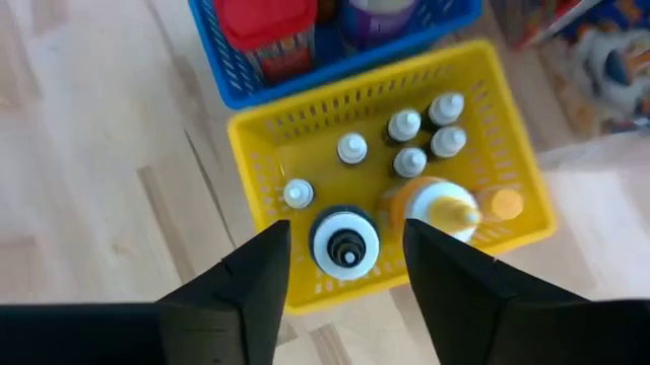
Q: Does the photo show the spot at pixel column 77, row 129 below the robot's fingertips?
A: no
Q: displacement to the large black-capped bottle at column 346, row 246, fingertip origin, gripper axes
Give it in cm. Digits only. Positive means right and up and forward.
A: (-0.1, -1.5, 1.8)
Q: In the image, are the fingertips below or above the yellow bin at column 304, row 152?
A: below
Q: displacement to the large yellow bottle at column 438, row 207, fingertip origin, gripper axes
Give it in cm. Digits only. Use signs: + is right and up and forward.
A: (3.5, 0.0, 2.2)
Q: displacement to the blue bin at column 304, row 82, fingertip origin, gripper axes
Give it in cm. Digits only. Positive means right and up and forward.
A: (-2.1, 4.3, 9.1)
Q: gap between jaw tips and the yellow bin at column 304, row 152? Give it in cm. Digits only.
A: 13.2
